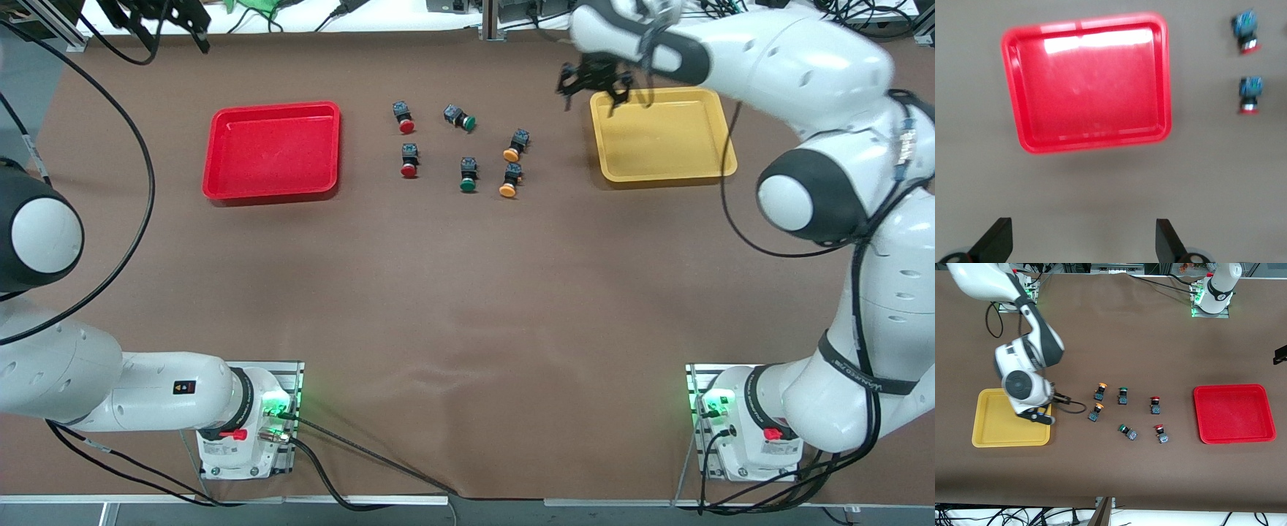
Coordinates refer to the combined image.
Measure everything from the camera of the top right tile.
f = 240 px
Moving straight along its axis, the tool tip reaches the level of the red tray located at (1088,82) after 375 mm.
